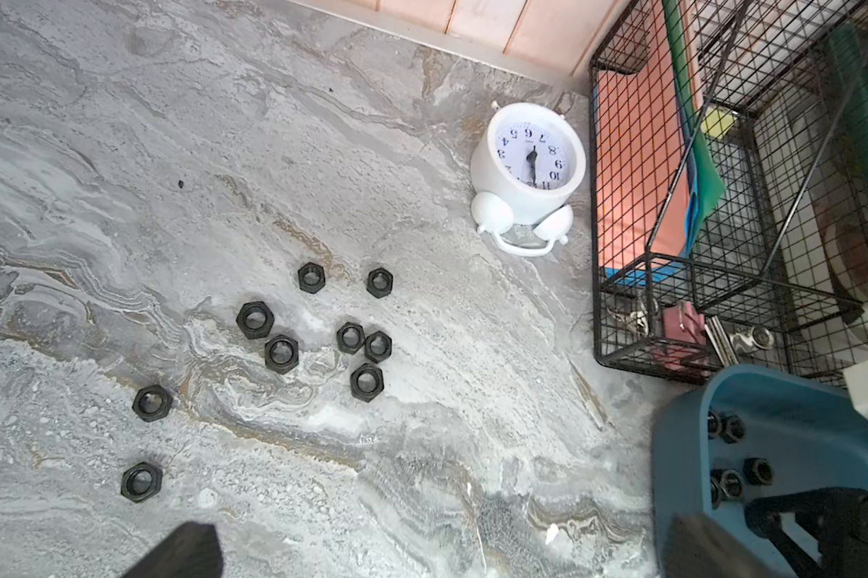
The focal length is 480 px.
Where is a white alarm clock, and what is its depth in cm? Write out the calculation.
Pixel: (528, 164)
Opposite edges: (505, 251), (544, 108)
Apparent span = sqrt((544 - 505)^2 + (251 - 108)^2) = 148 px
Real span ≈ 11.7 cm
Distance from the camera = focal length * real span / apparent span = 480 * 11.7 / 148 = 37.9 cm
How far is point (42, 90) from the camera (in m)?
0.335
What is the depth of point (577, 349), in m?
0.365
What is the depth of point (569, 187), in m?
0.370
